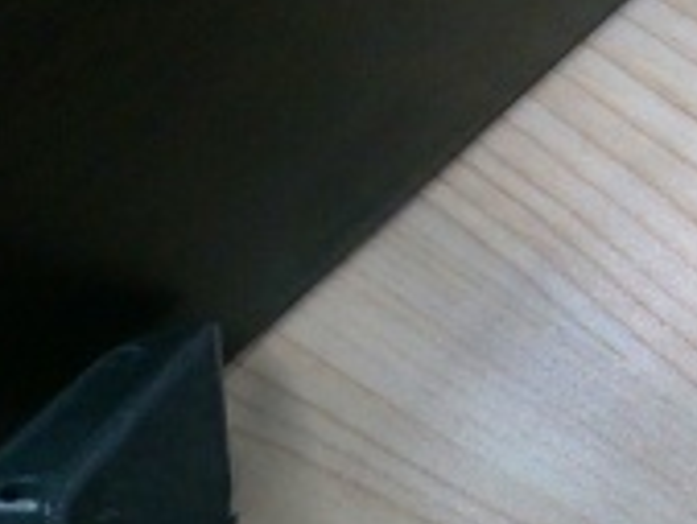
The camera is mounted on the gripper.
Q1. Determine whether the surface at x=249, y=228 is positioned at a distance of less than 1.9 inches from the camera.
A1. no

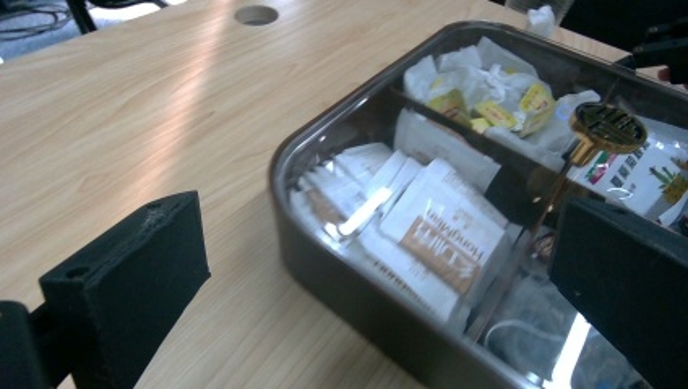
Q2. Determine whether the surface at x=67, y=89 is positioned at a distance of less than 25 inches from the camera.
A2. yes

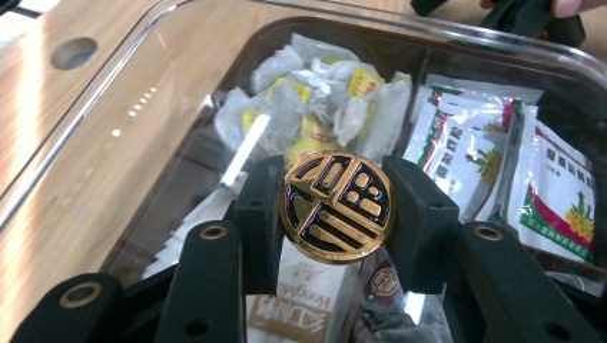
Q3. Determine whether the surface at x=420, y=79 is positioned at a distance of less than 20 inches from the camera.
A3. yes

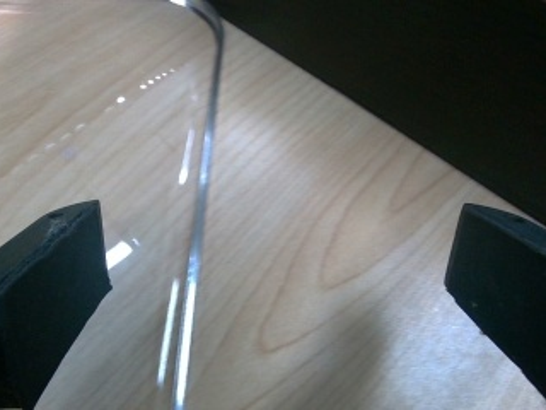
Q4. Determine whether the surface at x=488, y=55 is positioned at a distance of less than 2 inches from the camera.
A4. no

